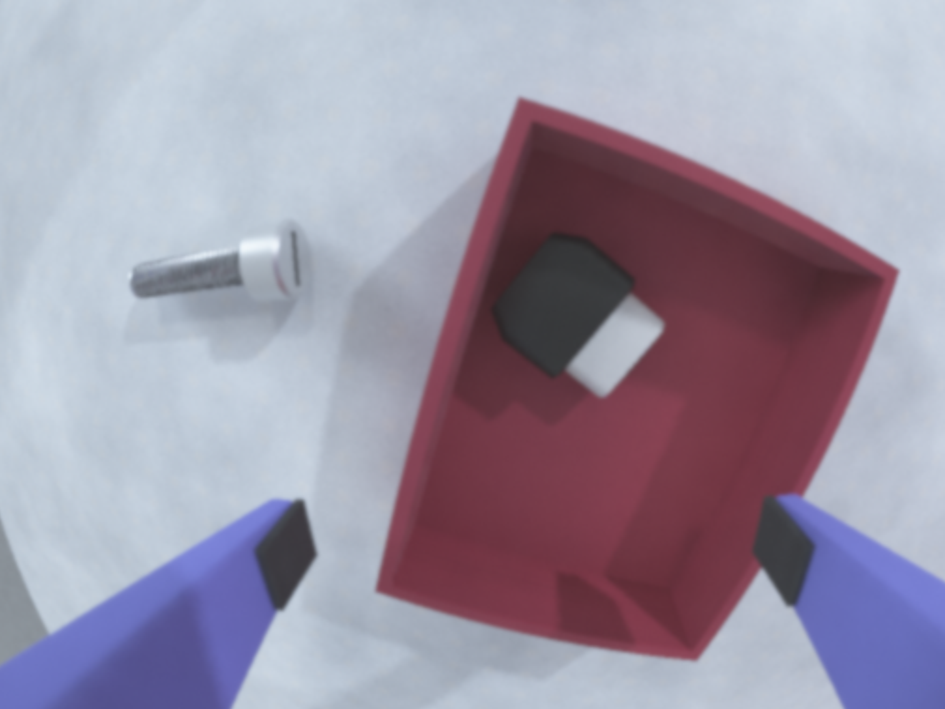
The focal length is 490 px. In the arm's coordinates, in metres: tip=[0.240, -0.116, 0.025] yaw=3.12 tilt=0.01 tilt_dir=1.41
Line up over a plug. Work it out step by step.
Plug: at (575, 313)
Spot straight below the gripper: (534, 461)
Gap right in the picture ≈ 0.009 m
Gap up in the picture ≈ 0.039 m
Picture right, in the arm's axes = (cos(yaw), sin(yaw)) = (cos(3.12), sin(3.12)) = (-1.000, 0.022)
Picture up, in the arm's axes = (-sin(yaw), cos(yaw)) = (-0.022, -1.000)
Move = gap right × picture right + gap up × picture up = 0.009 × (-1.000, 0.022) + 0.039 × (-0.022, -1.000) = (-0.010, -0.039) m
New position = tip + move = (0.240, -0.116) + (-0.010, -0.039) = (0.230, -0.155) m
Distance to move = √((-0.010)² + (-0.039)²) = 0.040 m
Lined up to begin with (within 0.02 m)? 0.040 ≥ 0.02, so no
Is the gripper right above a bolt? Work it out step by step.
Bolt: at (262, 266)
Spot straight below the gripper: (534, 461)
Gap right in the picture ≈ -0.058 m
Gap up in the picture ≈ 0.052 m
Picture right, in the arm's axes = (cos(yaw), sin(yaw)) = (cos(3.12), sin(3.12)) = (-1.000, 0.022)
Picture up, in the arm's axes = (-sin(yaw), cos(yaw)) = (-0.022, -1.000)
Move = gap right × picture right + gap up × picture up = -0.058 × (-1.000, 0.022) + 0.052 × (-0.022, -1.000) = (0.057, -0.053) m
New position = tip + move = (0.240, -0.116) + (0.057, -0.053) = (0.297, -0.169) m
Distance to move = √(0.057² + (-0.053)²) = 0.078 m
Lined up (within 0.02 m)? 0.078 ≥ 0.02, so no
